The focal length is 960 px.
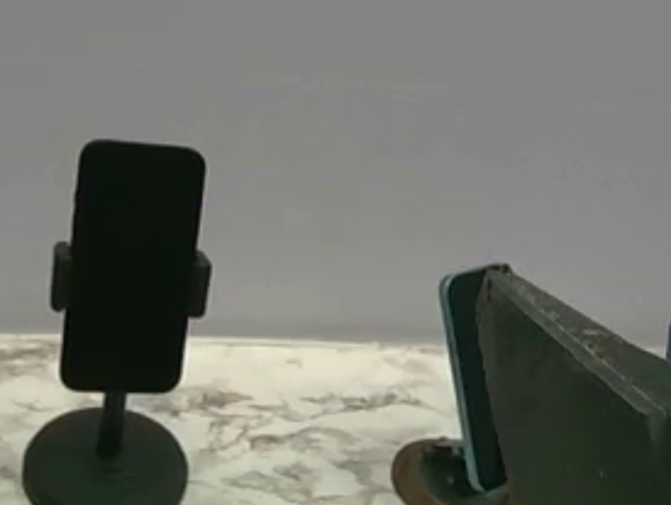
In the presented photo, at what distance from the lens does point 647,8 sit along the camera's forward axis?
0.793m

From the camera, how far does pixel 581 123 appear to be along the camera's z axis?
2.728 feet

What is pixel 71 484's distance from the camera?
62.3 centimetres

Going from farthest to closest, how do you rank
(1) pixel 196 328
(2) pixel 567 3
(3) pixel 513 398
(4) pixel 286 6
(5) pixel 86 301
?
(1) pixel 196 328, (2) pixel 567 3, (4) pixel 286 6, (5) pixel 86 301, (3) pixel 513 398

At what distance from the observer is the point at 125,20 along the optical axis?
68.2cm

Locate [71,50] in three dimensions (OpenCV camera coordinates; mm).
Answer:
(-195, -149, 683)

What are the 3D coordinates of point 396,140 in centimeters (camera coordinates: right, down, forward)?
(4.9, -9.3, 79.2)

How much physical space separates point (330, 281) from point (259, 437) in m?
0.170

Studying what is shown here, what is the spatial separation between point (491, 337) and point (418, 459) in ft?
1.963

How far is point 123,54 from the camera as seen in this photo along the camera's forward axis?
0.694 meters

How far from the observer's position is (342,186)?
31.55 inches

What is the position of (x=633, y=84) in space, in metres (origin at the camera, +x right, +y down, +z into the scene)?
(0.251, -0.144, 0.826)

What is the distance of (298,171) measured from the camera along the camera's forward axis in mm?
783

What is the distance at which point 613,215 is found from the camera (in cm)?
89.1

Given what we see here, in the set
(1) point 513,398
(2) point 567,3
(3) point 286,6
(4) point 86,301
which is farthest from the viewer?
(2) point 567,3

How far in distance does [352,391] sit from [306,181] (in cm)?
17.7

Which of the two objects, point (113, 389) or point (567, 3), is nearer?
point (113, 389)

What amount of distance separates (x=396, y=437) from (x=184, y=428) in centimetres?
16.7

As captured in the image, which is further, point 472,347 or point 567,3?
point 567,3

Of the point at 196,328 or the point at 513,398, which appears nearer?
the point at 513,398

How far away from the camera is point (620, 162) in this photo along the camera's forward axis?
2.832 ft

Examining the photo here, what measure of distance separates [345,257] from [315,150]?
109mm
